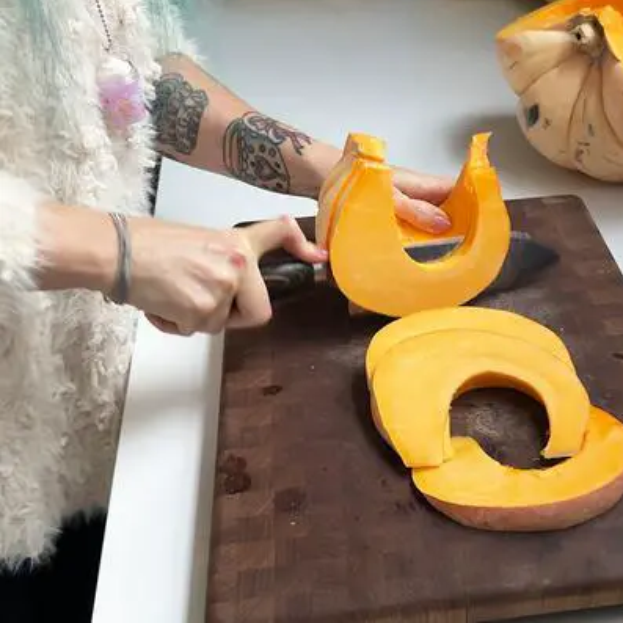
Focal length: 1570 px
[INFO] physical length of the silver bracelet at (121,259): 2.6 inches
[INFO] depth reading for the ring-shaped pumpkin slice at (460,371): 47.5 inches
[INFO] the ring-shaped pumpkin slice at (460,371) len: 6.4 inches
